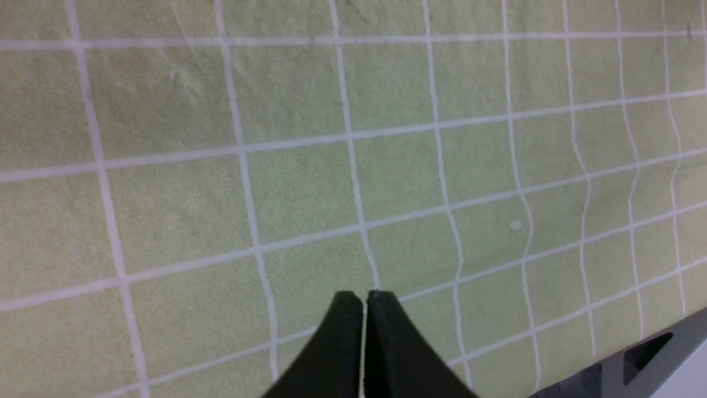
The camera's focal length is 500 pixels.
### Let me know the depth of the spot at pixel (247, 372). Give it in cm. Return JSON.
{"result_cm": 19.7}

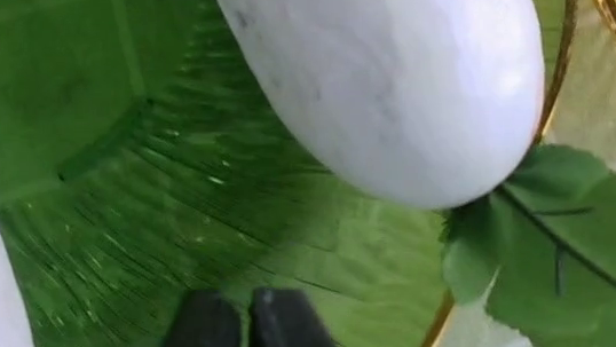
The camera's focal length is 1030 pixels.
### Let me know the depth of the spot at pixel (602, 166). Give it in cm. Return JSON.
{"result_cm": 21.9}

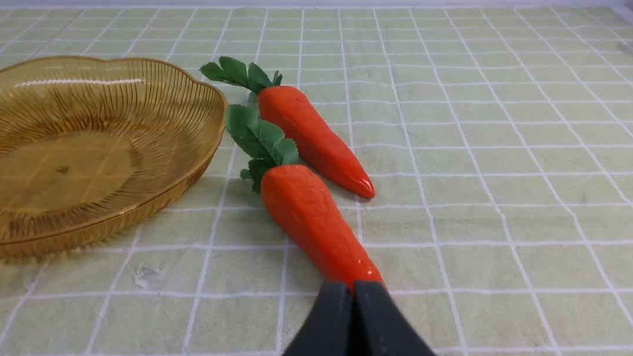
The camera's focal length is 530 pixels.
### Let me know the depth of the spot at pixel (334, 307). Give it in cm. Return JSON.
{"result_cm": 10.0}

